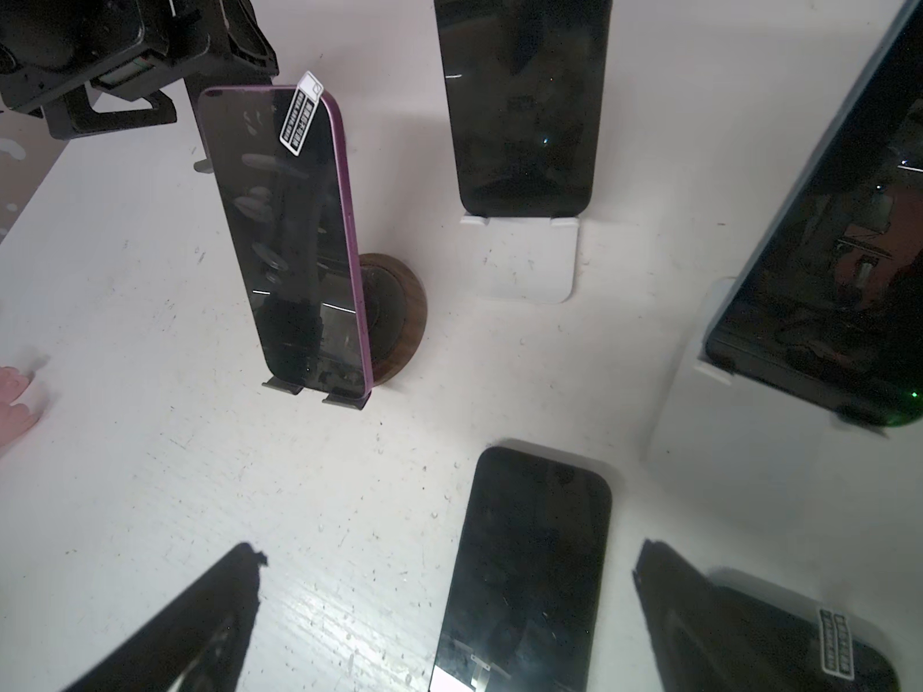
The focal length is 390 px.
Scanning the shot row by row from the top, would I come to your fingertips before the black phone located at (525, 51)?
Nope.
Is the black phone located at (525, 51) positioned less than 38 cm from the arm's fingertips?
Yep.
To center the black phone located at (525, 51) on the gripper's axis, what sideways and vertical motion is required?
3.0 cm right, 11.8 cm up.
